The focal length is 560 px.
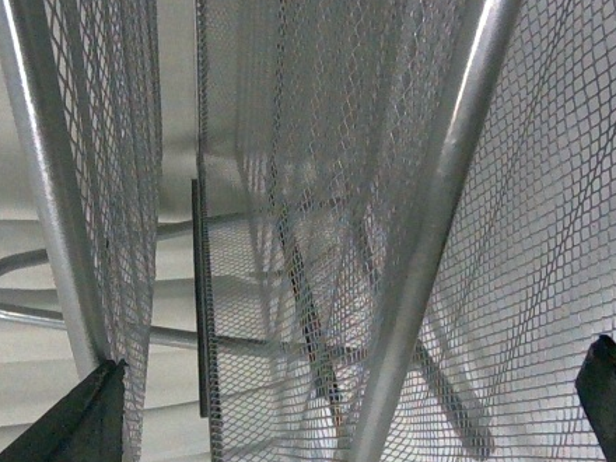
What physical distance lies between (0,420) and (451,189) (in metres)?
0.571

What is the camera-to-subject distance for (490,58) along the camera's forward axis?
71mm

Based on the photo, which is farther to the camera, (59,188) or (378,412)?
(378,412)

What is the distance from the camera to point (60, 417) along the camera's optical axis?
0.268ft

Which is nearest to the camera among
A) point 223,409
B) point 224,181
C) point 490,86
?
point 490,86

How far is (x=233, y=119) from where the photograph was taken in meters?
0.418

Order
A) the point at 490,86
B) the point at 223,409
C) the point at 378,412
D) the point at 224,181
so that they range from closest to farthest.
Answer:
the point at 490,86
the point at 378,412
the point at 223,409
the point at 224,181

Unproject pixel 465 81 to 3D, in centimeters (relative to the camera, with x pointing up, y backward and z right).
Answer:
(1.9, -7.3, 2.0)

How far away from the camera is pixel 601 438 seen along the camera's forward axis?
3.82 inches

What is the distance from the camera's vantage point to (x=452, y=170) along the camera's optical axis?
0.079m

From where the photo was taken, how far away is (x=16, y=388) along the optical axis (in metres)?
0.502

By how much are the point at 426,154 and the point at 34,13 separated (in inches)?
2.20

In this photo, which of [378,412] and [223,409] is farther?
[223,409]

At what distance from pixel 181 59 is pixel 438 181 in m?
0.337

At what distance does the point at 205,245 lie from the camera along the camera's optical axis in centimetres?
36.7

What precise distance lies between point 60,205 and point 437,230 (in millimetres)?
57

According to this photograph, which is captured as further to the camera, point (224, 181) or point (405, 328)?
point (224, 181)

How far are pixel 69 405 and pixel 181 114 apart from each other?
343 millimetres

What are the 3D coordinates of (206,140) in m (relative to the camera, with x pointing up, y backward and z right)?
(0.068, -0.421, -0.077)

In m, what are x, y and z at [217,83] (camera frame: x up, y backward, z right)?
(0.105, -0.397, -0.065)

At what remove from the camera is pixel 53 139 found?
78 mm

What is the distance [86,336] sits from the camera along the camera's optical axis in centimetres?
9.7

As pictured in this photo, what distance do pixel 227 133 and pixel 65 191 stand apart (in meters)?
0.349
